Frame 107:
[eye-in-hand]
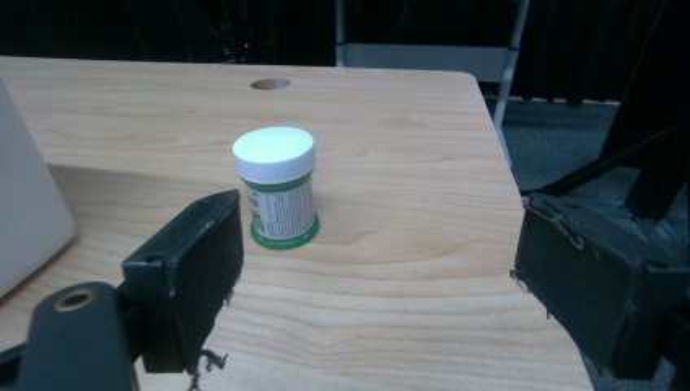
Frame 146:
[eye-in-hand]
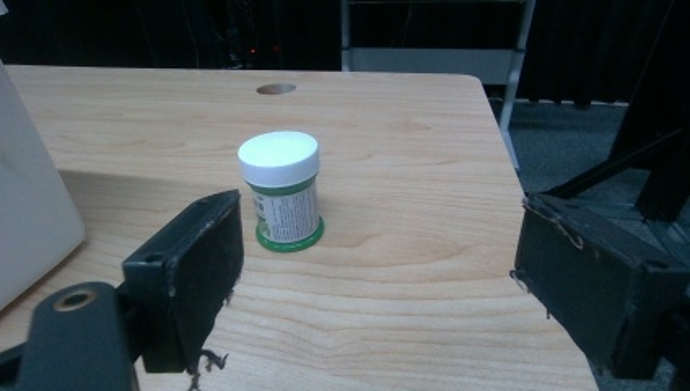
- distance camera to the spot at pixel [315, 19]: 1881 mm.
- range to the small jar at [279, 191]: 171 mm.
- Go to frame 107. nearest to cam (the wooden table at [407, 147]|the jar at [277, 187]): The jar.
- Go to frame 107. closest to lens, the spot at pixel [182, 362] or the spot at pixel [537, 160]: The spot at pixel [182, 362].
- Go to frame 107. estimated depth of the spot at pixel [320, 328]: 149 mm.
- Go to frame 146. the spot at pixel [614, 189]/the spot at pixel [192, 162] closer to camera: The spot at pixel [192, 162].
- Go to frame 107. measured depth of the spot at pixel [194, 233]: 71 mm.
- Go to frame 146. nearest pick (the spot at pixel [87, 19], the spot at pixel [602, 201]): The spot at pixel [602, 201].
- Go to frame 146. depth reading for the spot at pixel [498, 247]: 191 mm.
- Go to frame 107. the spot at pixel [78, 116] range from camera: 351 mm.
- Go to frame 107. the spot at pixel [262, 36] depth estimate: 1872 mm.
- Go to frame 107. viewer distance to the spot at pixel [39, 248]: 173 mm.
